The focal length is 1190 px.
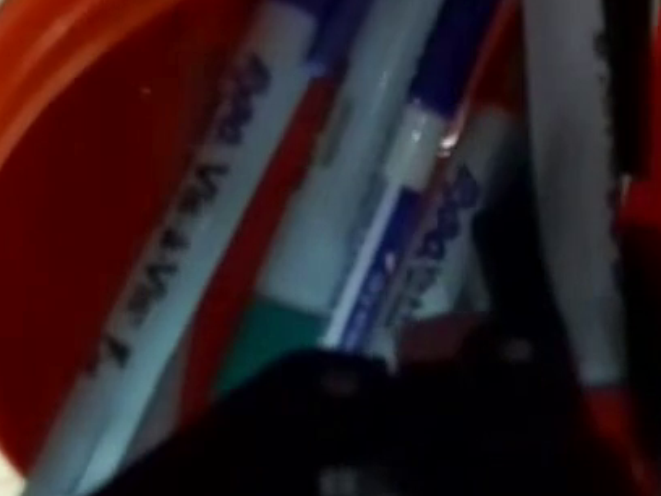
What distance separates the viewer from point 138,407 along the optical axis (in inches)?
5.61

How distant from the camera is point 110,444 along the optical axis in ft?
0.464

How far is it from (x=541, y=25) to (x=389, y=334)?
0.142 ft

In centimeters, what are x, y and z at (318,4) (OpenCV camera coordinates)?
(-0.1, -3.0, 14.5)

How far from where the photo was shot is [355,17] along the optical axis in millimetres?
145

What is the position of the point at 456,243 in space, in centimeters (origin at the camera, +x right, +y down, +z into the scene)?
(1.6, -0.1, 15.4)

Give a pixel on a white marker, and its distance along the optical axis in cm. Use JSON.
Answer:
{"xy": [566, 72], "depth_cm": 14.6}

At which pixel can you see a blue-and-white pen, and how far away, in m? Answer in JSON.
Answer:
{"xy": [378, 260], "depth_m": 0.148}

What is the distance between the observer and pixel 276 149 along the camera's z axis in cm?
14.5

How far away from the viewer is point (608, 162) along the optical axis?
147mm

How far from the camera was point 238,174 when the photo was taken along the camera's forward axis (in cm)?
14.4

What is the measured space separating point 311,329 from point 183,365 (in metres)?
0.016

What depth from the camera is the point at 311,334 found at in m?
0.146

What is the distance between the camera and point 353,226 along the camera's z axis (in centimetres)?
14.6

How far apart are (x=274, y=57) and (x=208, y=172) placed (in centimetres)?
1.6

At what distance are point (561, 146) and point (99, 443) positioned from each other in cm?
6.6
